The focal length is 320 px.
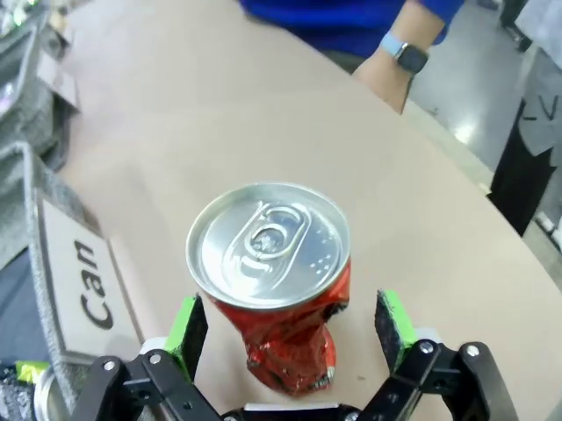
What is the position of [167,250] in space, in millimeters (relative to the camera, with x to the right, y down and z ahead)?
(-86, 25, 228)

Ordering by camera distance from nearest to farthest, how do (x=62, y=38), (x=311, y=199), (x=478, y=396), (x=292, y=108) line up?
(x=478, y=396), (x=311, y=199), (x=292, y=108), (x=62, y=38)

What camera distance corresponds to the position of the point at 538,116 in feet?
2.136

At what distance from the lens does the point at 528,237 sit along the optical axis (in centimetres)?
106.8

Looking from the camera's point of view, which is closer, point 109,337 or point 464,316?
point 109,337

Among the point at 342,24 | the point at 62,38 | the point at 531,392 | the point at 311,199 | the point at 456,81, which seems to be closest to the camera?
the point at 311,199

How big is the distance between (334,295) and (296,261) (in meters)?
0.016

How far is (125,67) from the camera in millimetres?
388

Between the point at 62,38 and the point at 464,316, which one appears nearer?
the point at 464,316

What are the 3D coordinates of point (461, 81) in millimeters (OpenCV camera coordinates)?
(1174, -885, 1720)

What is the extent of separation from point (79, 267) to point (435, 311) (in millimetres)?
233

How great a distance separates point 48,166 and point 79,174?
0.053 metres

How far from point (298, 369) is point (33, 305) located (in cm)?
22.8

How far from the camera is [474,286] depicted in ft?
0.633

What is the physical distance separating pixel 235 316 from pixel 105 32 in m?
0.659

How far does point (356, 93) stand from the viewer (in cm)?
30.8

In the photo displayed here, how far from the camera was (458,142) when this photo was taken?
1.435 meters

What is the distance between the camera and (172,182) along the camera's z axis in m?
0.262

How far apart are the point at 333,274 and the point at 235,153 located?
8.01 inches

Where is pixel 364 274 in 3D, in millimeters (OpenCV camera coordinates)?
(56, 39, 207)

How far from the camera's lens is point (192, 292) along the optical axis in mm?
209

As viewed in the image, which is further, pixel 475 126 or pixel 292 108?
pixel 475 126

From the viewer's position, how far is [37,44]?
30.3 cm
